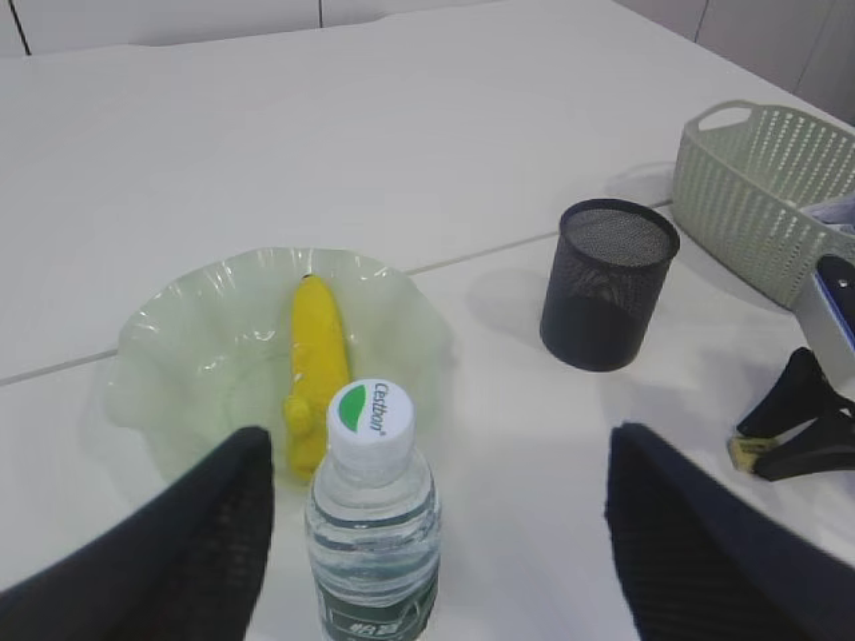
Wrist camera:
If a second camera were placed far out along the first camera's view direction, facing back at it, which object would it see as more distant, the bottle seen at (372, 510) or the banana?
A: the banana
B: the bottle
B: the bottle
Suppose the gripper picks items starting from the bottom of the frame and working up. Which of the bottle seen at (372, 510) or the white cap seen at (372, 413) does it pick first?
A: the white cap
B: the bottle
B: the bottle
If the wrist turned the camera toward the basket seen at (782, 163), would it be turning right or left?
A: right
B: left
A: right
